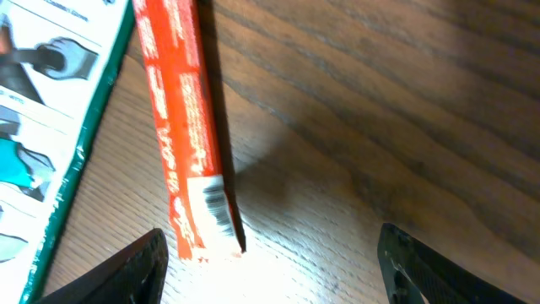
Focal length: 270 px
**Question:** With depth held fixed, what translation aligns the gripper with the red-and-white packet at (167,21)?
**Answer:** Approximately 40 mm left and 73 mm up.

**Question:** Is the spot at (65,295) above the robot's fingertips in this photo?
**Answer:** No.

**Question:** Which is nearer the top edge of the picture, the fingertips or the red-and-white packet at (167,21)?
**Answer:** The red-and-white packet at (167,21) is nearer the top of the picture than the fingertips.

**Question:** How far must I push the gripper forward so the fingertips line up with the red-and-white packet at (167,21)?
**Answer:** Approximately 48 mm.

